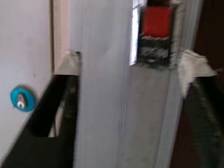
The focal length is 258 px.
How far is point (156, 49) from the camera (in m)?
0.15
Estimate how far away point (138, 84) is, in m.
0.16
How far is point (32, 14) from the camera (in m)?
0.40
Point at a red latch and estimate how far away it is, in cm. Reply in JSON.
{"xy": [157, 21], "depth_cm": 14.0}
